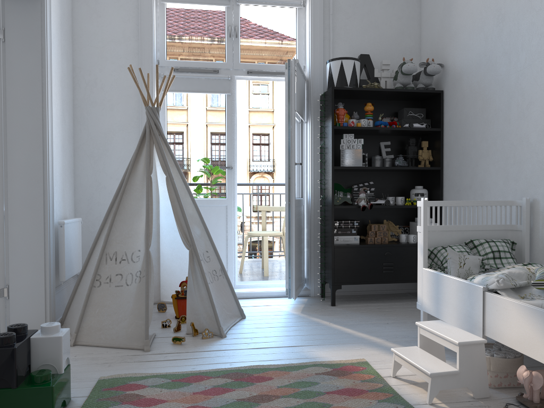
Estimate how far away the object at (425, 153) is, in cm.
385.0
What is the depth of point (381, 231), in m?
3.849
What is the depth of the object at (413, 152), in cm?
390.0
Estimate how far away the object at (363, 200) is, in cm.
363.3
